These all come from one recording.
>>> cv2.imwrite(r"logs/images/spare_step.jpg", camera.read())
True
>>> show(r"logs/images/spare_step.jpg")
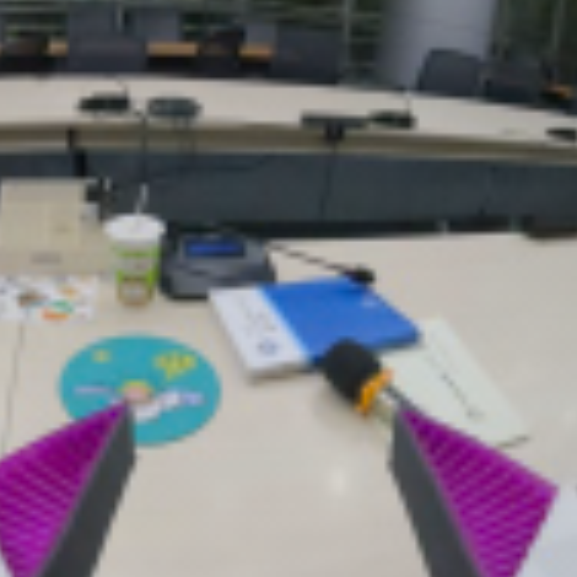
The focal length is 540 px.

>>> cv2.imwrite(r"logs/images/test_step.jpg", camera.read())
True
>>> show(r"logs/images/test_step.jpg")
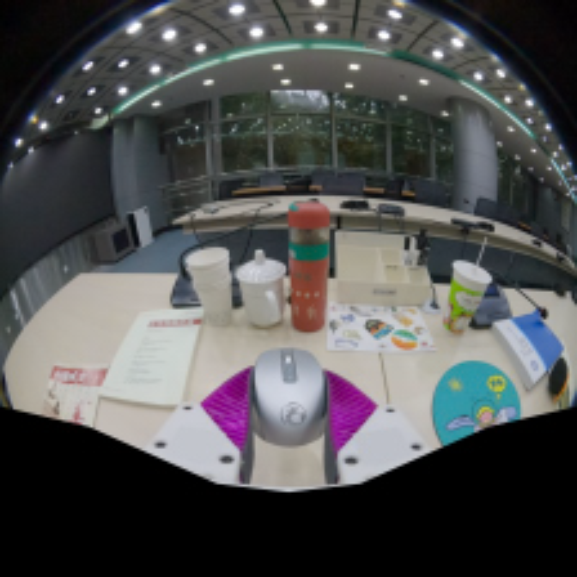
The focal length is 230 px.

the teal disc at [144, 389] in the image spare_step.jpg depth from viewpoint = 0.71 m
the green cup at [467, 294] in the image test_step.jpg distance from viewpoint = 0.31 m
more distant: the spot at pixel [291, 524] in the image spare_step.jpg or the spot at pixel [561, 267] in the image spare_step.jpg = the spot at pixel [561, 267] in the image spare_step.jpg
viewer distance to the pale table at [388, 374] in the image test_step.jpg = 0.31 m
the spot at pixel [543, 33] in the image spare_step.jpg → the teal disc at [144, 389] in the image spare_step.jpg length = 8.21 m
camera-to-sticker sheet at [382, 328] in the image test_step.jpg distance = 0.41 m
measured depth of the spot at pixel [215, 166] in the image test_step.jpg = 4.39 m
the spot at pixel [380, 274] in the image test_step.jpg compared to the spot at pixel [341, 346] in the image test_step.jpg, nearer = the spot at pixel [341, 346] in the image test_step.jpg
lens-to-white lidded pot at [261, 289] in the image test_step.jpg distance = 0.37 m
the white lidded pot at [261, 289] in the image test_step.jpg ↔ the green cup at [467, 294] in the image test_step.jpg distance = 0.37 m
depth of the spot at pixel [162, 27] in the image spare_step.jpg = 4.31 m
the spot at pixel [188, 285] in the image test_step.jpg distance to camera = 0.52 m
